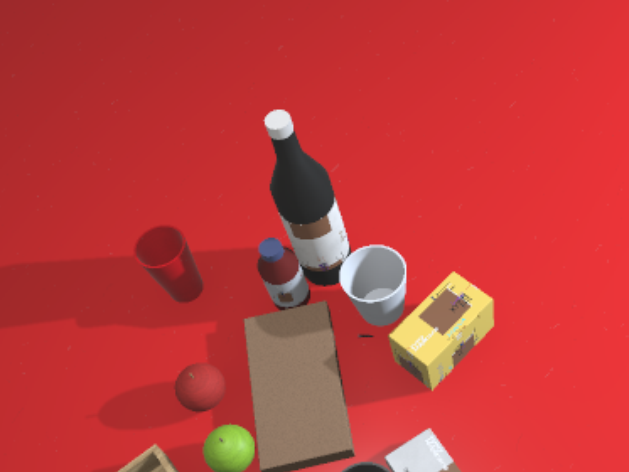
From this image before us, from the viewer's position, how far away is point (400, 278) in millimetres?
1115

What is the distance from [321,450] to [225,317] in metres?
0.267

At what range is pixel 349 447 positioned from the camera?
3.308 ft

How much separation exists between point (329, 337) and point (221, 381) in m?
0.151

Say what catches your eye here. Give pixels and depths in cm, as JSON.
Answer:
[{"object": "bottle", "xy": [306, 204], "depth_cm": 103.8}]

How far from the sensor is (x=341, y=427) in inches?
40.40

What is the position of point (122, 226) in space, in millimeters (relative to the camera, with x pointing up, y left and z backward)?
(12, 291, -1326)

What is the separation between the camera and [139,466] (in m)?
1.050

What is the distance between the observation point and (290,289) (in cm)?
112.9

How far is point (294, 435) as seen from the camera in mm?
1033

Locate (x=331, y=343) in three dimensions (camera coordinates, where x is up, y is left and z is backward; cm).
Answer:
(-14.3, -2.2, -109.9)

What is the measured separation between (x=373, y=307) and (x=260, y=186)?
34.0 centimetres

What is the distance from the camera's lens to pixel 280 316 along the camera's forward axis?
3.740 feet

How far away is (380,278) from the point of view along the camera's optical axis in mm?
1148

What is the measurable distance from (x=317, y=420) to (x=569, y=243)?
437 mm
